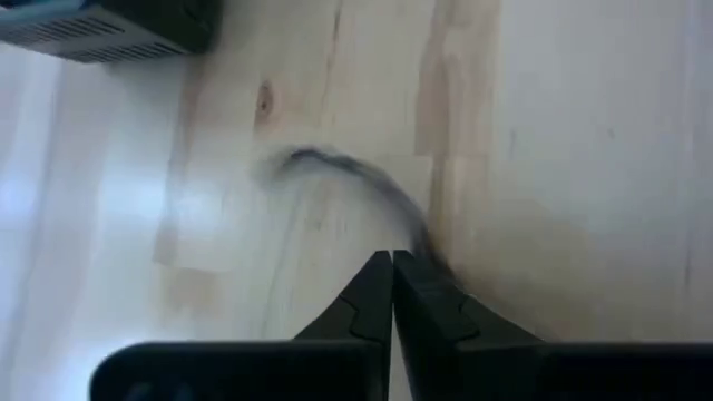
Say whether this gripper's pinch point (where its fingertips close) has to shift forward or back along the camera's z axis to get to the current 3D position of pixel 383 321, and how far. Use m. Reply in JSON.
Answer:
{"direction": "back", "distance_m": 0.045}

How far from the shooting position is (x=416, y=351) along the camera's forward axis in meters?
0.080

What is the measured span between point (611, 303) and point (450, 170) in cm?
5.1

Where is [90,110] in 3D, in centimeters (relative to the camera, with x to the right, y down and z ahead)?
(-12.9, -4.5, 17.2)

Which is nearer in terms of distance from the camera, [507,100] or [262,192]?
[507,100]

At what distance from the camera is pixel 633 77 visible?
8.8 centimetres

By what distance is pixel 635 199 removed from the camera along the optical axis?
85 millimetres

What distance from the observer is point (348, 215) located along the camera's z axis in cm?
11.3

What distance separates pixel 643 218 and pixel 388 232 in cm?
6.3

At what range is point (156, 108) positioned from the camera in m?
0.154

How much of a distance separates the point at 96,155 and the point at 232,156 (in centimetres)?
8.2

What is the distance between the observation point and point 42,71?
192 mm

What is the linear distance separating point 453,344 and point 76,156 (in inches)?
7.71

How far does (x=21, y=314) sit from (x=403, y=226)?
19.7cm

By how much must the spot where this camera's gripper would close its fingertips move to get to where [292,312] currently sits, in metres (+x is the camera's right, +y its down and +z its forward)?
(-0.032, 0.016, 0.008)

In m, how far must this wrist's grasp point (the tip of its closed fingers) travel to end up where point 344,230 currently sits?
0.019

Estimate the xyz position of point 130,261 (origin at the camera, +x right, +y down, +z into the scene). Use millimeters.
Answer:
(-96, 24, 150)

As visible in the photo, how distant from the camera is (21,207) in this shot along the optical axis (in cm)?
18.5

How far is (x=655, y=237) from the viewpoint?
83mm

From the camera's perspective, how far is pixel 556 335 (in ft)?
0.290

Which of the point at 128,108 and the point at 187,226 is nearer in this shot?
the point at 187,226

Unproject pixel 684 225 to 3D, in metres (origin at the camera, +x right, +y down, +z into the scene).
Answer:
(0.074, 0.005, 0.081)

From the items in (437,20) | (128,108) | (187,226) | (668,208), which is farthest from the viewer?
(128,108)

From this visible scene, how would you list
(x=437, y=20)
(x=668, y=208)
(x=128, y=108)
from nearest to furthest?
(x=668, y=208) < (x=437, y=20) < (x=128, y=108)

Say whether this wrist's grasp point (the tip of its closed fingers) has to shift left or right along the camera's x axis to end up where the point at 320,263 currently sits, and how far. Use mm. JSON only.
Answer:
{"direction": "left", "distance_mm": 23}
